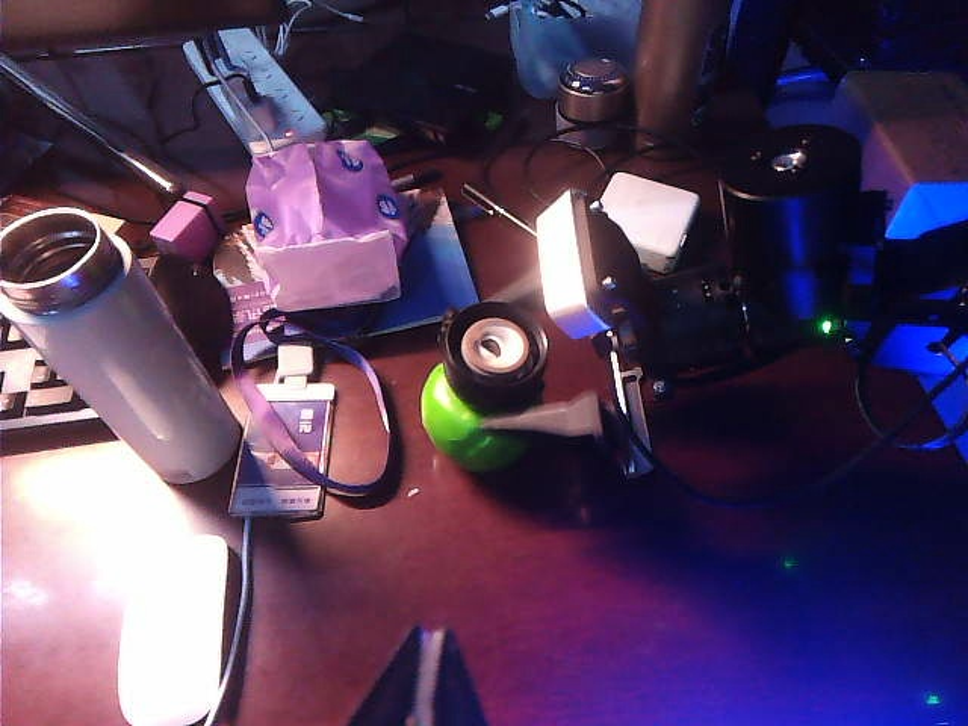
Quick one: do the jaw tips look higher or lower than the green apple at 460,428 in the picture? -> lower
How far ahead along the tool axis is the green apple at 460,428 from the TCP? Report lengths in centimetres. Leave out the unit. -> 29.0
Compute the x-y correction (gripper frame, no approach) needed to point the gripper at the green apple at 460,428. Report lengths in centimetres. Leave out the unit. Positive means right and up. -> -1.6, -16.3
